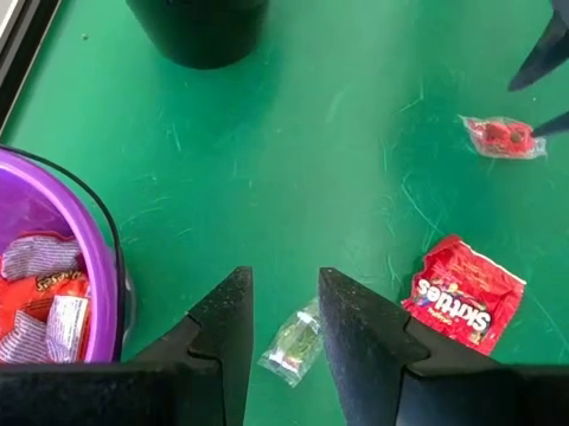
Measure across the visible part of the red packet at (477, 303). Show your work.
True size ~ 7.4 cm
Edges: (423, 269), (508, 322)
Size in the image = sqrt((508 - 423)**2 + (322 - 269)**2) = 100 px
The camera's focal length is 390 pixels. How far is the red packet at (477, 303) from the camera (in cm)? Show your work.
Depth = focal length * true size / size in the image = 390 * 7.4 / 100 = 28.9 cm
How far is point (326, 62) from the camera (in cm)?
33.5
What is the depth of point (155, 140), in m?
0.33
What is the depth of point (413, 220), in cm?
30.7
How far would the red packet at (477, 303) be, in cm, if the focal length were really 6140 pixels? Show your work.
Depth = focal length * true size / size in the image = 6140 * 7.4 / 100 = 454.4 cm
